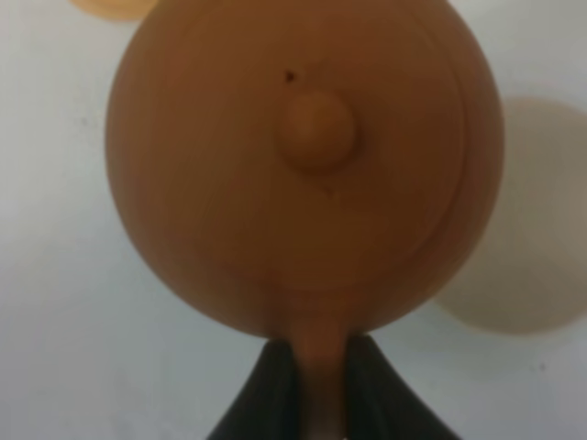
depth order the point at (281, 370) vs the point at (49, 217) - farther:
the point at (49, 217)
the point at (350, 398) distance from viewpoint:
10.0 cm
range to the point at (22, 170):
26.6 cm
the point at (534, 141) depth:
27.5 cm
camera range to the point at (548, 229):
27.6 cm
